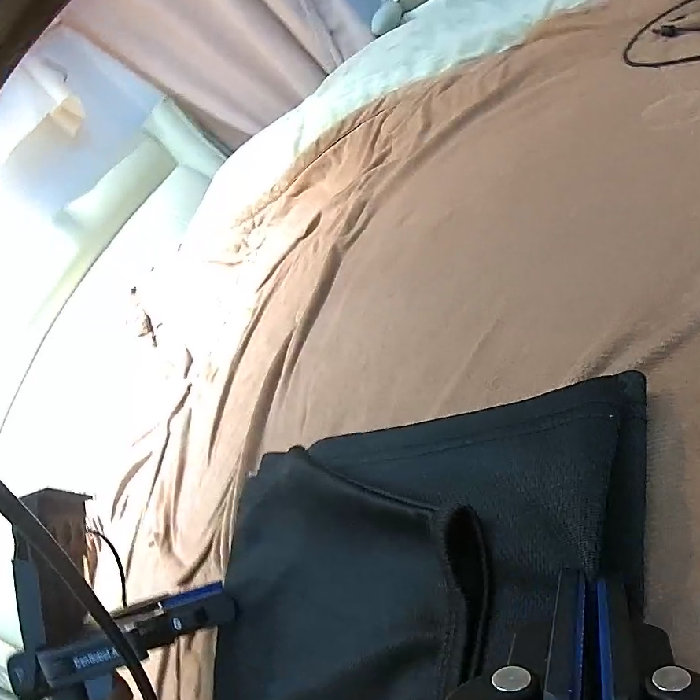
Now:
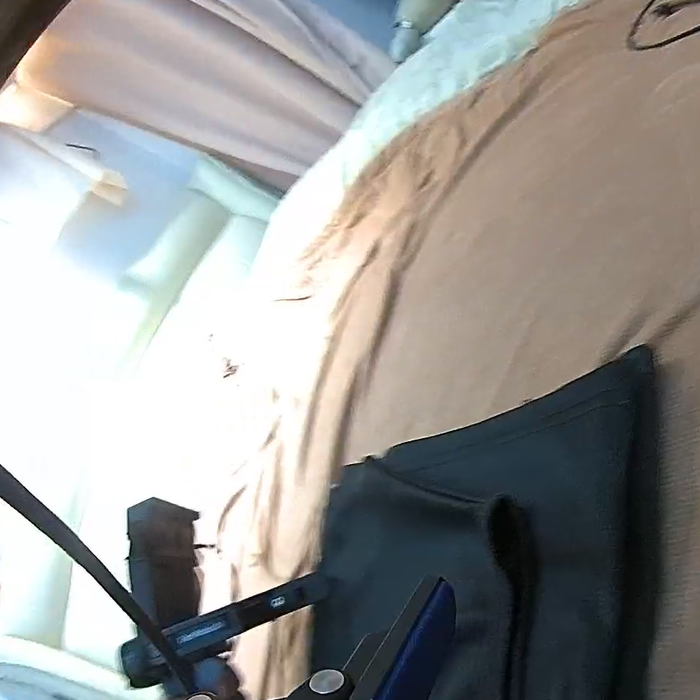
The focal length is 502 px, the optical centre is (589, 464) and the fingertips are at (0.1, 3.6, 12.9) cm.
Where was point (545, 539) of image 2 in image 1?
[505, 557]
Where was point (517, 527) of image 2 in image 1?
[479, 540]
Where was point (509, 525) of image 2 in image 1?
[469, 538]
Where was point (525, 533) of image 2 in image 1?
[486, 548]
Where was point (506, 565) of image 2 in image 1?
[461, 581]
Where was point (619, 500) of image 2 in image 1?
[596, 526]
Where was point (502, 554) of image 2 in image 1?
[456, 568]
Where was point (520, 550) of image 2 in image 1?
[480, 565]
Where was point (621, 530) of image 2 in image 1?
[596, 559]
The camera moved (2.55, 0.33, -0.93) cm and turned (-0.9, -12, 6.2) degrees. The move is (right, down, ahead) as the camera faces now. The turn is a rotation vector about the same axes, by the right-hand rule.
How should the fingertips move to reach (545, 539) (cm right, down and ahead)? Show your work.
Match in image 1: (505, 557)
Lens distortion: small
With the camera's turn undone = (505, 557) rotated by (0.9, 12, -6.2) degrees = (621, 551)
Parallax in x = 621 - 545 = 76 px
Pixels from centre = 621 - 589 = 32 px
Depth = (focal length * move right - pixels from centre * move ahead) / parallax = (502 * 2.55 - 32 * (-0.93)) / 76 = (1280.1 - (-29.76)) / 76 = 1309.86 / 76 = 17.2 cm
Right of the camera = (x - centre x) * depth / focal length = (545 - 589) * 17.2 / 502 = -1.5 cm
Down from the camera = (y - centre y) * depth / focal length = (539 - 464) * 17.2 / 502 = 2.6 cm
Offset = (right, down, depth) - fingertips = (-1.5, 2.6, 17.2) - (0.1, 3.6, 12.9) = (-1.6, -1.0, 4.3) cm
Between the fingers? no
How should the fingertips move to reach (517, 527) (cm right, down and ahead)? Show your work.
Match in image 1: (479, 540)
Lens distortion: small
With the camera's turn undone = (479, 540) rotated by (0.9, 12, -6.2) degrees = (594, 536)
Parallax in x = 594 - 517 = 77 px
Pixels from centre = 594 - 589 = 5 px
Depth = (focal length * move right - pixels from centre * move ahead) / parallax = (502 * 2.55 - 5 * (-0.93)) / 77 = (1280.1 - (-4.65)) / 77 = 1284.75 / 77 = 16.7 cm
Right of the camera = (x - centre x) * depth / focal length = (517 - 589) * 16.7 / 502 = -2.4 cm
Down from the camera = (y - centre y) * depth / focal length = (527 - 464) * 16.7 / 502 = 2.1 cm
Offset = (right, down, depth) - fingertips = (-2.4, 2.1, 16.7) - (0.1, 3.6, 12.9) = (-2.5, -1.5, 3.8) cm
Between the fingers? no
